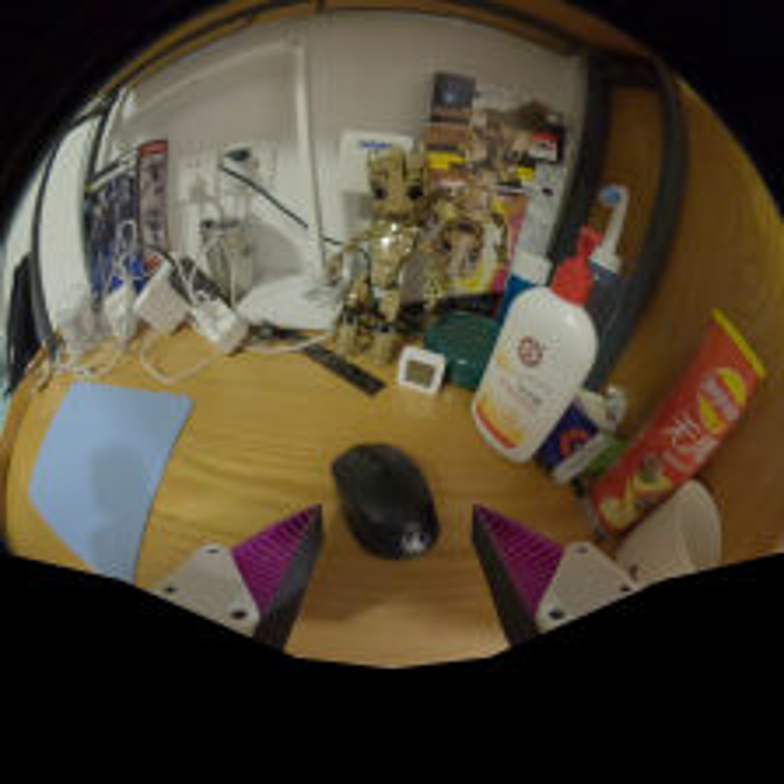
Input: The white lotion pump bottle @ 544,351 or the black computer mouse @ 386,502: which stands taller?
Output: The white lotion pump bottle
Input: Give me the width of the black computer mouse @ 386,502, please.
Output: Approximately 0.06 meters
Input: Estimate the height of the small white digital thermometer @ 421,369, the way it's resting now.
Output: Approximately 0.04 meters
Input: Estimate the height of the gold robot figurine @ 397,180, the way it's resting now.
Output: Approximately 0.22 meters
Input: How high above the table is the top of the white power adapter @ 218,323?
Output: Approximately 0.06 meters
